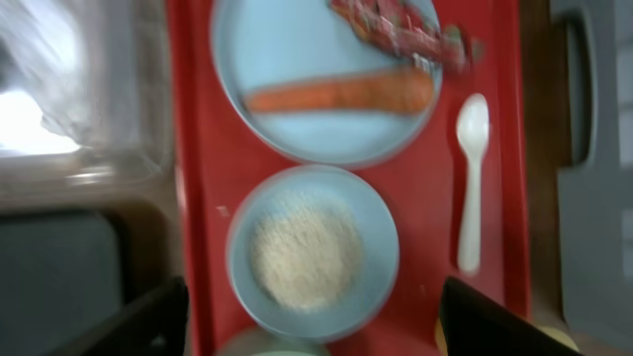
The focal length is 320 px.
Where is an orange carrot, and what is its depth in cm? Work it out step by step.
Pixel: (394, 90)
Opposite edges: (260, 90), (433, 90)
Size in pixels = 433 − 260 = 173 px
Real size ≈ 13.2 cm
Distance from the camera = focal length × real size / size in pixels = 320 × 13.2 / 173 = 24.4 cm
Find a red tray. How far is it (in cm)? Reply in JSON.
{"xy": [227, 162], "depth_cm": 25.2}
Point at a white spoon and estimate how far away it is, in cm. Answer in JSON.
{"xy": [473, 120], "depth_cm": 28.5}
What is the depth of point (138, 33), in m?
0.23
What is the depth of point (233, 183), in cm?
25.3
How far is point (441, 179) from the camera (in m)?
0.29
